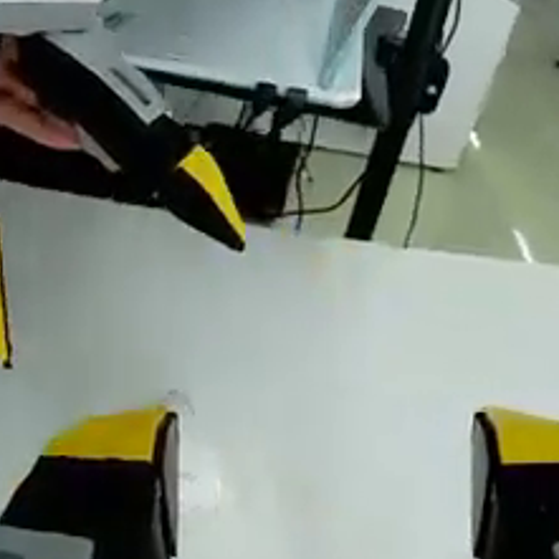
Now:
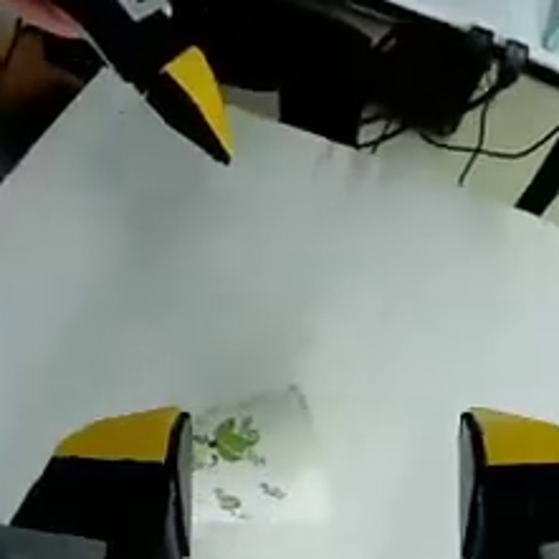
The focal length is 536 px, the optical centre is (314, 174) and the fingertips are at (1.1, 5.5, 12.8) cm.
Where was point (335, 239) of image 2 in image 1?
[193, 286]
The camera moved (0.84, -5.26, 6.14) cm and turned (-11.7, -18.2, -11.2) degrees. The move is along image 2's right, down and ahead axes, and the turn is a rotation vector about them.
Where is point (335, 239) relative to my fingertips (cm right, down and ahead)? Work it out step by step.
Same point in image 1: (193, 286)
Lens distortion: small
With the camera's turn undone = (193, 286) rotated by (11.7, 18.2, 11.2) degrees = (357, 165)
Shift in y = 165 − 239 = -74 px
Pixels from centre = 165 − 174 = -9 px
Depth = (focal length × move down − pixels from centre × move ahead) / shift = (536 × (-5.26) − (-9) × 6.14) / (-74) = (-2819.36 − (-55.26)) / (-74) = -2764.1 / (-74) = 37.4 cm
Right of the camera = (x − centre x) × depth / focal length = (335 − 314) × 37.4 / 536 = 1.5 cm
Down from the camera = (y − centre y) × depth / focal length = (239 − 174) × 37.4 / 536 = 4.5 cm
From the fingertips = (right, down, depth) − fingertips = (1.5, 4.5, 37.4) − (1.1, 5.5, 12.8) = (0.4, -1.0, 24.6) cm
Would closing now pinch that exact spot? no
